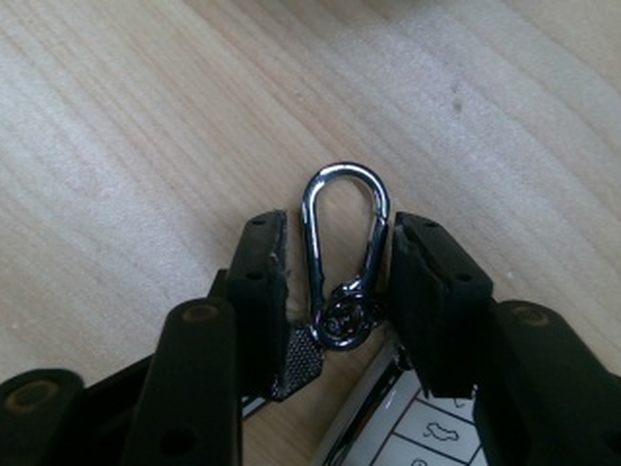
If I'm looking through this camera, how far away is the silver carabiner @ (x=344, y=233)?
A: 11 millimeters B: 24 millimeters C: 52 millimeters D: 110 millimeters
D: 110 millimeters
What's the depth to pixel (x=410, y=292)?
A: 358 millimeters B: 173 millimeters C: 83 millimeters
C: 83 millimeters
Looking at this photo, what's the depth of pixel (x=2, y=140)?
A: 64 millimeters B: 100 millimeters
B: 100 millimeters
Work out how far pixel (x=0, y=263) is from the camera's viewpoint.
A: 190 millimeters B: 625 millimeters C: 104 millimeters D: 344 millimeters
C: 104 millimeters
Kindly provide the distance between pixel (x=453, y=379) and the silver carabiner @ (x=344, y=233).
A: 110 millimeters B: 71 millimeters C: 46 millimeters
C: 46 millimeters
